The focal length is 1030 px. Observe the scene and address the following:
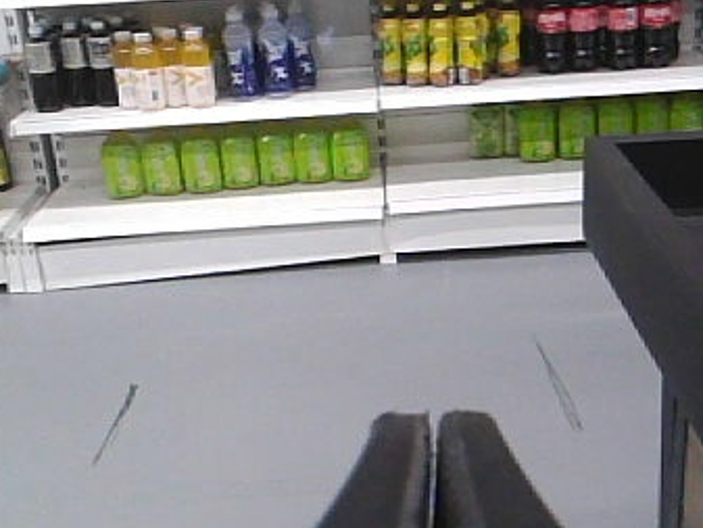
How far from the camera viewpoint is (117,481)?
1832 millimetres

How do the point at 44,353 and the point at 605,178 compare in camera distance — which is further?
the point at 44,353

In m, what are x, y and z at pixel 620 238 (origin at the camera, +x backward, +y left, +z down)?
(-0.833, -0.220, -0.020)

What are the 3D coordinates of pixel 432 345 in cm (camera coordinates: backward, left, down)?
(-217.9, -17.1, 17.2)

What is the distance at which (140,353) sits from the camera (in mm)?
2269

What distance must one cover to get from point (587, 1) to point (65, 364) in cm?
151.2

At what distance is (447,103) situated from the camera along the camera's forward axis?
8.203 ft

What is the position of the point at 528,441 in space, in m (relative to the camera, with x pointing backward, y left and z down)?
(-1.817, -0.312, 0.314)

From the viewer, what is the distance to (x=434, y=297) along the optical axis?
240.6 cm

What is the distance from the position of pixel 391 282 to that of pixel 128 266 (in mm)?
653

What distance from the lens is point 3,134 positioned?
2.859 m

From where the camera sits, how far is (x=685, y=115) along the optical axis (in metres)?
2.649

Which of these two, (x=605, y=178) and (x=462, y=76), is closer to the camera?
(x=605, y=178)

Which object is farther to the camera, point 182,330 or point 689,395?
point 182,330

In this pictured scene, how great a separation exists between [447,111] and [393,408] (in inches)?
44.33

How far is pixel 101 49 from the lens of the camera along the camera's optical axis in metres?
2.564

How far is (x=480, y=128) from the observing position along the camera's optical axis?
2.779m

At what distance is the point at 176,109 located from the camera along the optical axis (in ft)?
8.279

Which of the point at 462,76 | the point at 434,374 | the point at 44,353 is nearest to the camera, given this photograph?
the point at 434,374

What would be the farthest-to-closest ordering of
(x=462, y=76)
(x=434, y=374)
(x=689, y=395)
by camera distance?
(x=462, y=76) → (x=434, y=374) → (x=689, y=395)

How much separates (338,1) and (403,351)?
1056 mm

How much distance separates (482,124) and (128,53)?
36.72 inches

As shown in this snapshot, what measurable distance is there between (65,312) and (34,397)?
15.98 inches
